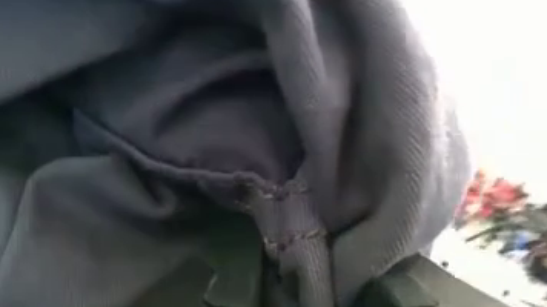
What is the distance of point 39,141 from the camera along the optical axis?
0.099 meters

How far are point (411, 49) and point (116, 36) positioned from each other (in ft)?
0.174

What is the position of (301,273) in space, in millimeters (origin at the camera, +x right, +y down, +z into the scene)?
(4, 19, 79)

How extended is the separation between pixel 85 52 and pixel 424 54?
0.198ft

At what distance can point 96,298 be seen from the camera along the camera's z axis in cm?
9.0

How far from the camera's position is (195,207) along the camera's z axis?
0.094m

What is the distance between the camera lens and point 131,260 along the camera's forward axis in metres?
0.093

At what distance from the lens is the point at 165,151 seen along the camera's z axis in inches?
3.60

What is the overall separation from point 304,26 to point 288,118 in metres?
0.018

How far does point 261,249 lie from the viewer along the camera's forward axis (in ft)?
0.257

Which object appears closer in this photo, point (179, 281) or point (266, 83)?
point (179, 281)

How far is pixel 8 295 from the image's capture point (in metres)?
0.088

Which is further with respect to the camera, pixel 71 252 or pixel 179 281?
pixel 71 252

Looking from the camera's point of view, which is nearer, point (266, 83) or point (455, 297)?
point (455, 297)

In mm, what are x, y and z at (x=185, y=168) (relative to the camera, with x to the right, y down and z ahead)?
(-16, 3, 90)

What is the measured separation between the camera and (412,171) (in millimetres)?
77

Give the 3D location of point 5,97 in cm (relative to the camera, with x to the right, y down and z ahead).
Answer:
(-5.1, -1.1, 9.0)

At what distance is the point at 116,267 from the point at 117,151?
0.86 inches

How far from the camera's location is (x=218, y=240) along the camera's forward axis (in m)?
0.079
